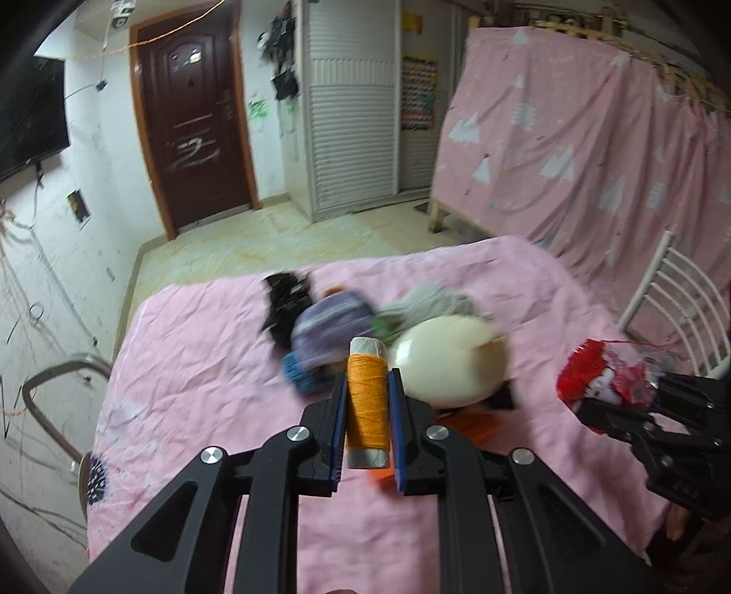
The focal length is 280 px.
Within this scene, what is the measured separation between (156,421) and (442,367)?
0.758 feet

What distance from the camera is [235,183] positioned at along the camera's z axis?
208.1 centimetres

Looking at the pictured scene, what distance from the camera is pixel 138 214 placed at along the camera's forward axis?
1686 mm

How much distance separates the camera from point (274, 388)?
8.34 inches

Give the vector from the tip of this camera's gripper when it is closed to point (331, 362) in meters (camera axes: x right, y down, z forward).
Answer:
(-0.024, -0.001, 0.056)

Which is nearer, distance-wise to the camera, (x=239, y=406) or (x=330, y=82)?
(x=239, y=406)

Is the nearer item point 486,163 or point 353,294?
point 353,294

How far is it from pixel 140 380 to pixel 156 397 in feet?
0.109

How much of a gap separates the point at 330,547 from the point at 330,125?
2.059 metres

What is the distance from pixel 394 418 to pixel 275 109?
2519 mm

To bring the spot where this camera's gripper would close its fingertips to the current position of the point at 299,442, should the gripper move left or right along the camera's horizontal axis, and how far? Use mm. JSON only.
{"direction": "left", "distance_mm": 20}

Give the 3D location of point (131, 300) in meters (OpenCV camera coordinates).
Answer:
(-1.605, -0.076, 1.416)

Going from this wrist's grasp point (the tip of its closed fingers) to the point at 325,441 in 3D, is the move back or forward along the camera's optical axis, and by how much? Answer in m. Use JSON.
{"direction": "back", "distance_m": 0.051}

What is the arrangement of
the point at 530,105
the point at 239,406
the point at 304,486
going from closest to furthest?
the point at 304,486 → the point at 239,406 → the point at 530,105

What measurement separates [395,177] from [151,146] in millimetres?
2084

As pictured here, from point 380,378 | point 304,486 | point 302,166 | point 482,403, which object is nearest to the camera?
point 304,486

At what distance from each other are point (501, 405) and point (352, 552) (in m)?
0.130

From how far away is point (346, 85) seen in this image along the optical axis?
1443 millimetres

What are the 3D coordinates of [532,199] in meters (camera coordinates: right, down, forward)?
(0.858, -0.582, 1.193)

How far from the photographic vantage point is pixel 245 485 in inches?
2.58

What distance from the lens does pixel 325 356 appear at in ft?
0.612

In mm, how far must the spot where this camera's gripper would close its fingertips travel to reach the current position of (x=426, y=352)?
49

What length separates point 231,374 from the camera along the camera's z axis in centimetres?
21.8

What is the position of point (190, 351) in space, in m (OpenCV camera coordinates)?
(-0.171, 0.039, 0.232)

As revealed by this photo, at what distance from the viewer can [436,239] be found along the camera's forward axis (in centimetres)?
186.5

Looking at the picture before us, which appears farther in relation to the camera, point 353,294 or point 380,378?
point 353,294

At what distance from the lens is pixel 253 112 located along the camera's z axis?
67.81 inches
